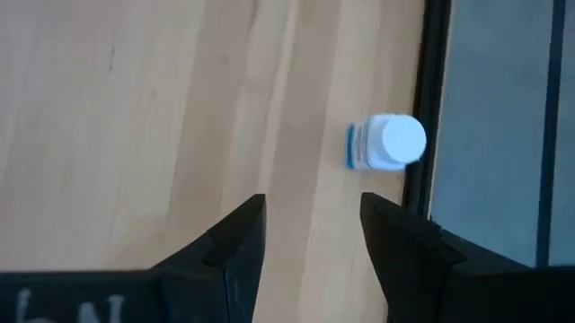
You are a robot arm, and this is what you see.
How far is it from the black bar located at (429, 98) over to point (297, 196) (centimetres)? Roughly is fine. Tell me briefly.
About 18 cm apart.

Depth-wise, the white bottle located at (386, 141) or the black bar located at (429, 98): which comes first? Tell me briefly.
The closer one is the white bottle.

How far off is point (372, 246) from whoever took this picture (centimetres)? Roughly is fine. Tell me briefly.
Depth: 10 cm.

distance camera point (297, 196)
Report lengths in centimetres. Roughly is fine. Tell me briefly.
30 cm or so.

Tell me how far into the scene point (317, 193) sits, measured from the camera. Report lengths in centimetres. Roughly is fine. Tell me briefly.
30 cm, roughly.

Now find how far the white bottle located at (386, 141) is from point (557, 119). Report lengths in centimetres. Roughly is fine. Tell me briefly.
It's about 163 cm.

